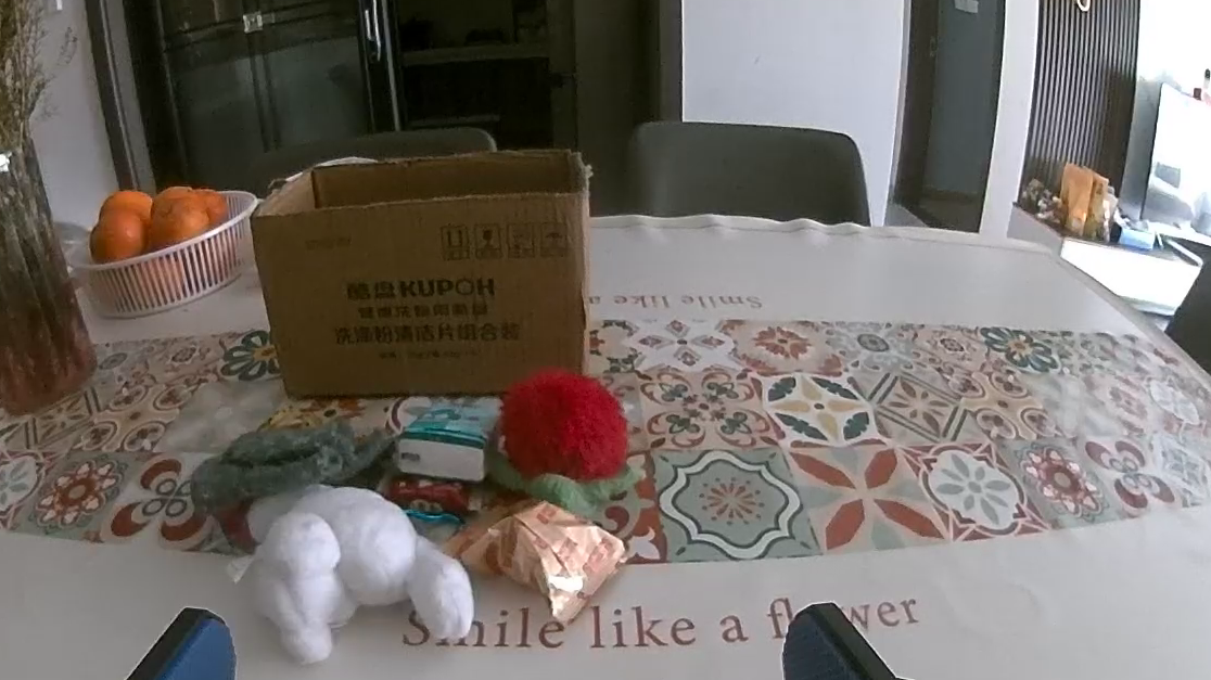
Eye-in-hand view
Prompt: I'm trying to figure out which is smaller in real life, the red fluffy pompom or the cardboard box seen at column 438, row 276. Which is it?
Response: red fluffy pompom

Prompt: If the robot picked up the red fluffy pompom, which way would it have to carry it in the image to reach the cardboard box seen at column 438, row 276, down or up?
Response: up

